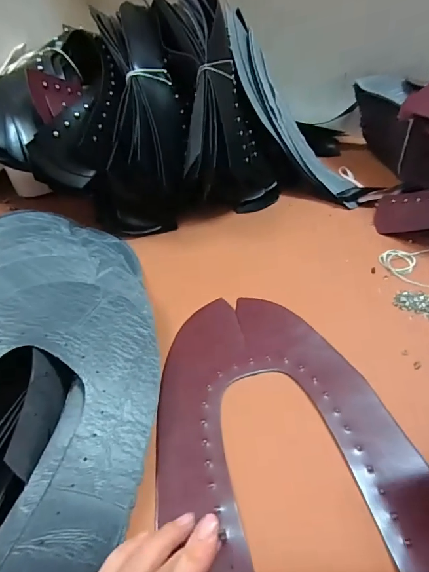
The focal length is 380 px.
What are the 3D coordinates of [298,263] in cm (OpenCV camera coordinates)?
(10.3, -2.7, 46.6)

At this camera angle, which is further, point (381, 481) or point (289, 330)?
point (289, 330)

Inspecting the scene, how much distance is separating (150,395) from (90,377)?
0.164 feet

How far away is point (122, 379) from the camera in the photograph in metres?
0.313

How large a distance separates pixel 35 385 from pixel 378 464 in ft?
0.865

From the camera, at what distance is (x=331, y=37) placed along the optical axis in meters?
0.580

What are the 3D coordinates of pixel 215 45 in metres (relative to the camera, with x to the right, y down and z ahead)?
(0.002, -0.286, 0.458)

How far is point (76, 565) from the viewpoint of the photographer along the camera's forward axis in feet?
0.783

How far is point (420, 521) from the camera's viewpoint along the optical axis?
26.3cm

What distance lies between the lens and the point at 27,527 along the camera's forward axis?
0.785 ft

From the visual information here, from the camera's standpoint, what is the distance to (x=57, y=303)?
13.44 inches

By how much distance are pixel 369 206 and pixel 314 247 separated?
0.444ft

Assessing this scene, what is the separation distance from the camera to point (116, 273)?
0.402m

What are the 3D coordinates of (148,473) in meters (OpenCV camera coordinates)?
(-0.050, 0.142, 0.291)

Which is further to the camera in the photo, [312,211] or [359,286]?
[312,211]

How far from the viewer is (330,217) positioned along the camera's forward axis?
537mm

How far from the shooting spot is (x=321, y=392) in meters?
0.336

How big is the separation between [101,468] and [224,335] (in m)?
0.165

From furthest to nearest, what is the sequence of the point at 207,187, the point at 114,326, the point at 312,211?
1. the point at 312,211
2. the point at 207,187
3. the point at 114,326

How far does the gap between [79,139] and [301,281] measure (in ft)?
0.968

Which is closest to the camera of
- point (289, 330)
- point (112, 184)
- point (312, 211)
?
point (289, 330)

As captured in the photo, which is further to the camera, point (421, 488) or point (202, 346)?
point (202, 346)

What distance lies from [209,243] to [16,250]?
212 millimetres
